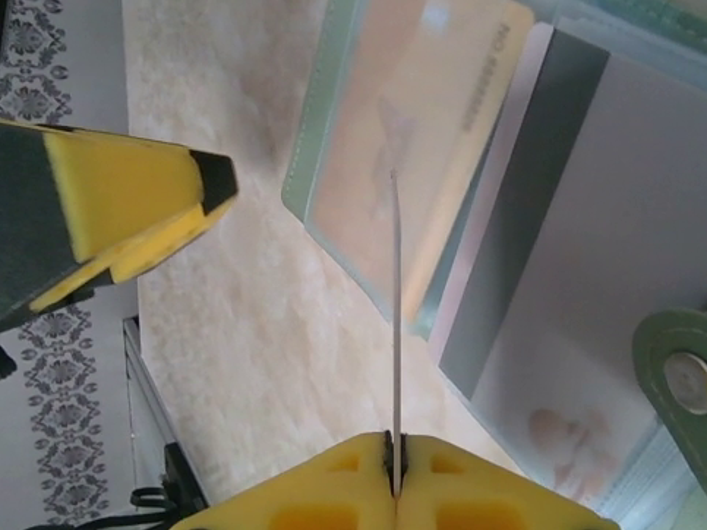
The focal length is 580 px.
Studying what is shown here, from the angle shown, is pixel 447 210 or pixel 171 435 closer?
pixel 447 210

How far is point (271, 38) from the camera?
9.49 inches

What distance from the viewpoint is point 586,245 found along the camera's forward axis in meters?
0.109

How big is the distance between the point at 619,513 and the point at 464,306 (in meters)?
0.055

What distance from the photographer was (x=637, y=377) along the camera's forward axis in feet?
0.312

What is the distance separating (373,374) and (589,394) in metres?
0.101

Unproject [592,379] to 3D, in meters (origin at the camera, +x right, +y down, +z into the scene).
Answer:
(0.047, 0.023, 0.112)

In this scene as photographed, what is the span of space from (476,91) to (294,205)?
8.5cm

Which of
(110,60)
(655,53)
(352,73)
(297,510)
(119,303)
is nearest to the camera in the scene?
(297,510)

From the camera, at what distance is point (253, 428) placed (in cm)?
32.8

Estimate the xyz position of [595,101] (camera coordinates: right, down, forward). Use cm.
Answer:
(4.5, -3.1, 10.4)

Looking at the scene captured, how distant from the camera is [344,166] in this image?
0.170m

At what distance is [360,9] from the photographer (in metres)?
0.156

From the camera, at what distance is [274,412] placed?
0.297m

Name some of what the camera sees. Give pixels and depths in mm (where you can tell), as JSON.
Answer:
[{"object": "pale card", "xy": [630, 230], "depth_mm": 101}, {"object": "orange card", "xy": [416, 113], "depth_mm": 144}, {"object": "little round snap", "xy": [691, 381]}]

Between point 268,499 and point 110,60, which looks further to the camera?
point 110,60

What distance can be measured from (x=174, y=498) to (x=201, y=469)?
6.7 cm

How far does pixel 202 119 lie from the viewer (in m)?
0.335
